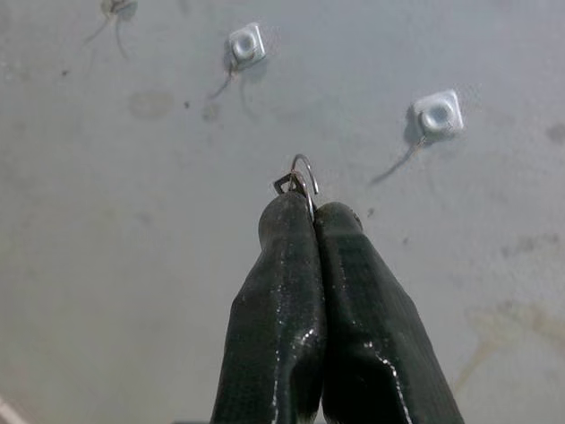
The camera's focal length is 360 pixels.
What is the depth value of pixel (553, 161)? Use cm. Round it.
34 cm.
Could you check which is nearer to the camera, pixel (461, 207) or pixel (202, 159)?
Pixel (461, 207).
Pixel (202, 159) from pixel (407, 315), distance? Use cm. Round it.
47 cm.
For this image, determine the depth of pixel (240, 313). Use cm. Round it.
6 cm.
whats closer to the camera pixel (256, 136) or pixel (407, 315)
Pixel (407, 315).
